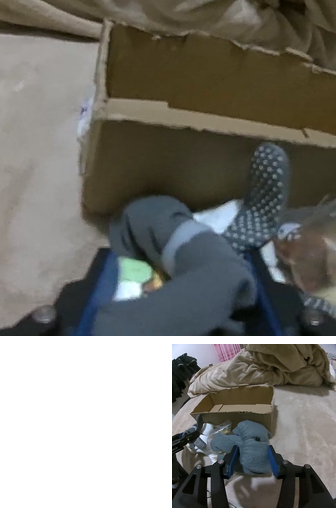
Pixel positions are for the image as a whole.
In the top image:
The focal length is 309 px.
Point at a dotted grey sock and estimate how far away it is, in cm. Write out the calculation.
Location: (264, 182)
Edge pixels: (245, 193), (284, 208)
Size in pixels = sqrt((284 - 245)**2 + (208 - 193)**2) = 42 px
Actual size ~ 1.8 cm
Depth = focal length * actual size / size in pixels = 309 * 1.8 / 42 = 13.2 cm
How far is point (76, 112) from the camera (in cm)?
22.5
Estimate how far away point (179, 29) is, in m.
0.35
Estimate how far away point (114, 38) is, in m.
0.20
